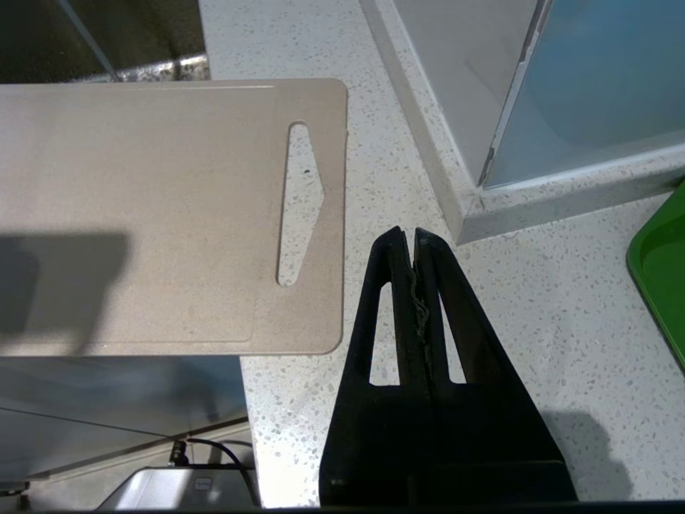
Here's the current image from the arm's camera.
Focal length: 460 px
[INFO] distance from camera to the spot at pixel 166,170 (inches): 15
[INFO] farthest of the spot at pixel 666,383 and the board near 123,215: board near 123,215
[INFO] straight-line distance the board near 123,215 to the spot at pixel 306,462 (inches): 9
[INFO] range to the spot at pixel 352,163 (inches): 15
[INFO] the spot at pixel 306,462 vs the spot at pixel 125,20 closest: spot at pixel 306,462
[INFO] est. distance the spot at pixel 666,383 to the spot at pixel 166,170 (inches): 16
